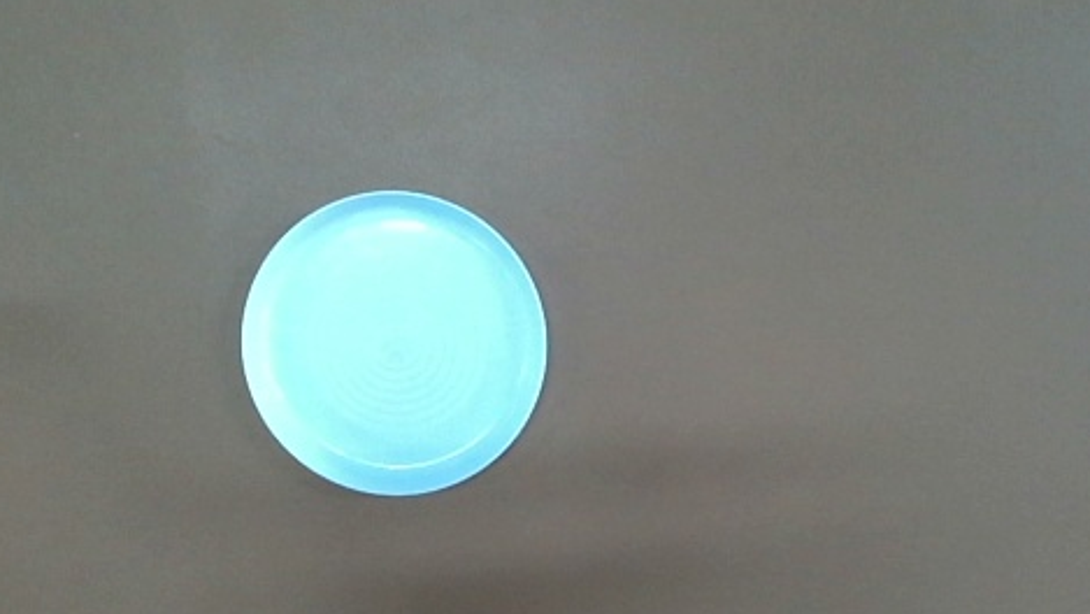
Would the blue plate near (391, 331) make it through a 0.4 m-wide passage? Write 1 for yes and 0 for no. 1
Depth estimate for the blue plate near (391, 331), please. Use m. ~0.557 m
